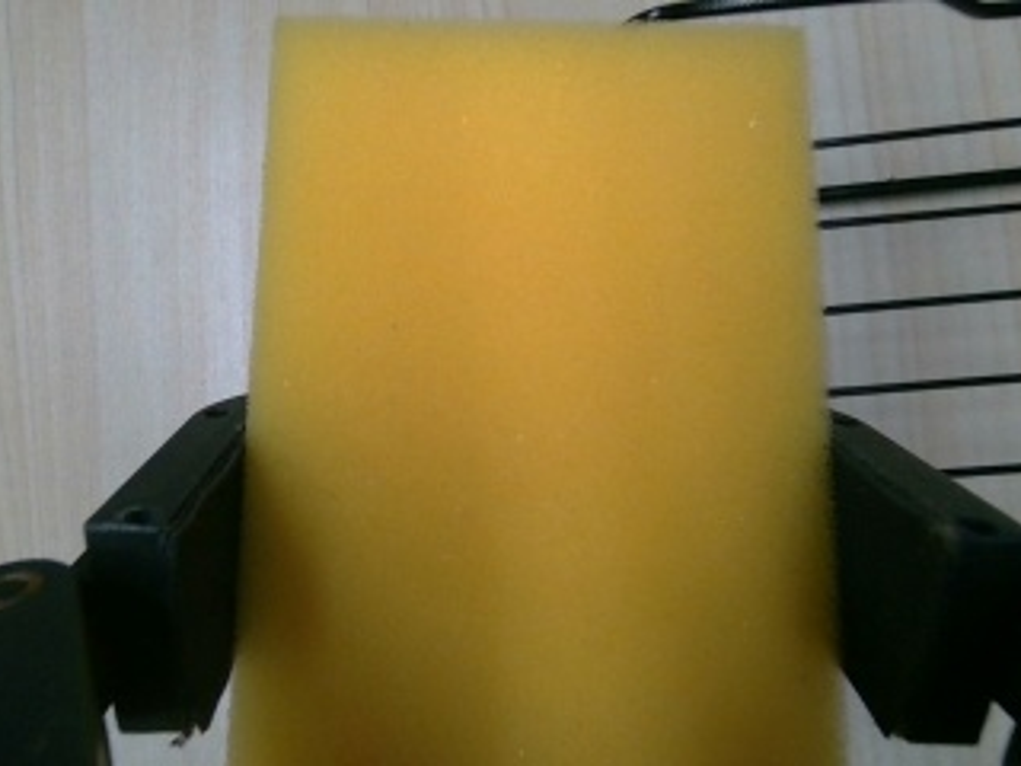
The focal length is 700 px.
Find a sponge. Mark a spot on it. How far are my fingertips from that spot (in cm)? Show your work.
Where the fingertips would meet: pixel (503, 422), depth ≈ 11.2 cm
Sponge: pixel (537, 534), depth ≈ 7.6 cm
Forward = object depth − fingertip depth = 7.6 − 11.2 = -3.6 cm
Right of the fingertips ≈ 0.1 cm
Down from the fingertips ≈ 1.0 cm
Distance = √(forward² + right² + down²) = √((-3.6)² + 0.1² + 1.0²) = 3.7 cm
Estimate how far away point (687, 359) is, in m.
0.078
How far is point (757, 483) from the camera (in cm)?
7.7
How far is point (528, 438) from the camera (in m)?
0.077
